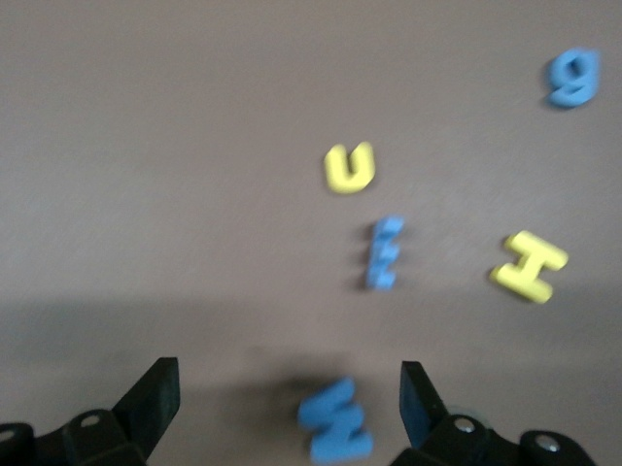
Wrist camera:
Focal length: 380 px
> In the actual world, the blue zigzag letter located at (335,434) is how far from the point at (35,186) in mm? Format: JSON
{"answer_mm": 205}
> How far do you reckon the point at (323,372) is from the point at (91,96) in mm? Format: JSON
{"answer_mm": 196}
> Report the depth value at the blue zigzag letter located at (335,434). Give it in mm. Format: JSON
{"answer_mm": 193}
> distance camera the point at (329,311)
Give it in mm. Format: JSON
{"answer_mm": 204}
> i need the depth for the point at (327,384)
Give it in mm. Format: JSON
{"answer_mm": 201}
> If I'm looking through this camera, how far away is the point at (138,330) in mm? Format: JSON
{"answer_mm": 197}
